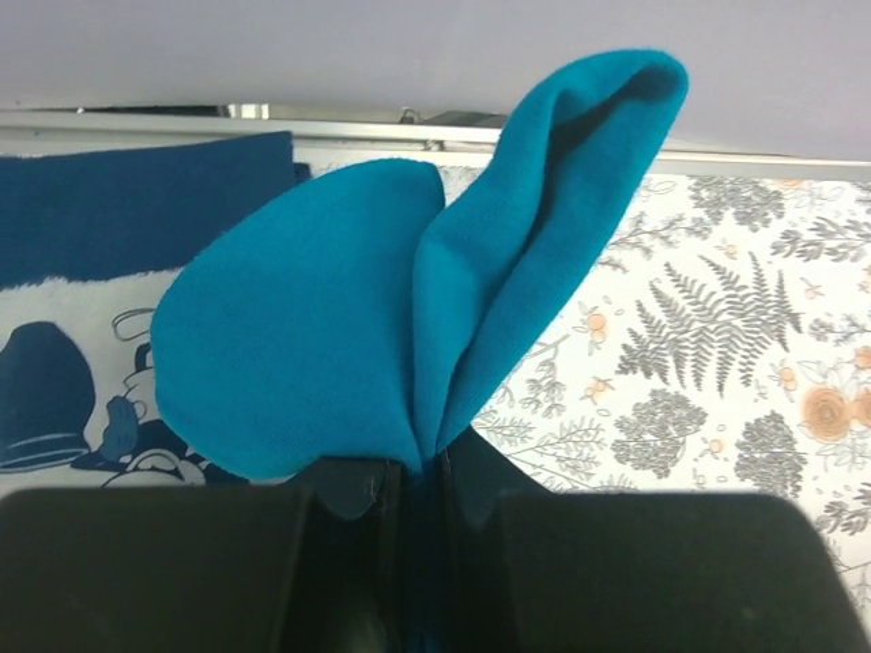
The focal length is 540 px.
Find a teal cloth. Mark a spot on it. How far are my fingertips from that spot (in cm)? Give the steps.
Where the fingertips would meet: pixel (419, 396), depth ≈ 14.9 cm
Teal cloth: pixel (355, 320), depth ≈ 9.7 cm
Ahead = object depth - fingertip depth = 9.7 - 14.9 = -5.2 cm
Right of the fingertips ≈ -1.1 cm
Down from the fingertips ≈ -2.0 cm
Total distance = sqrt(ahead^2 + right^2 + down^2) = sqrt((-5.2)^2 + (-1.1)^2 + (-2.0)^2) = 5.7 cm
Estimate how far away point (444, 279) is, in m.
0.09
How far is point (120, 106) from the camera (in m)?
0.33
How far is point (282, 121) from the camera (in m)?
0.34
